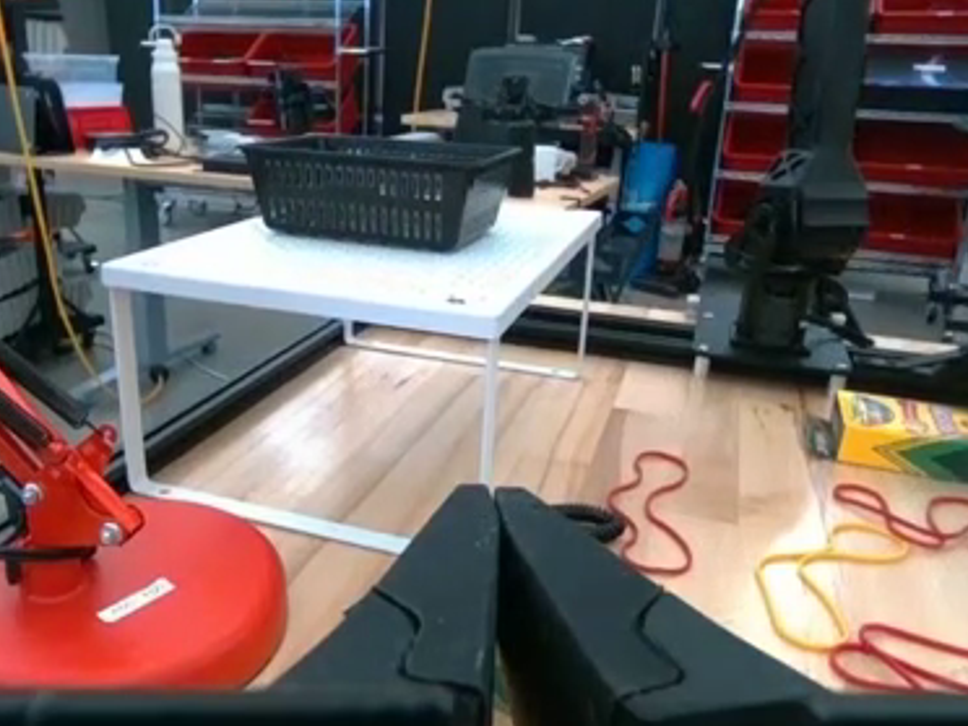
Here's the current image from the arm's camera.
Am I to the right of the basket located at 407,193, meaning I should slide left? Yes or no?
Yes.
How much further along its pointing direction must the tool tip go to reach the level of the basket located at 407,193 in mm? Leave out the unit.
401
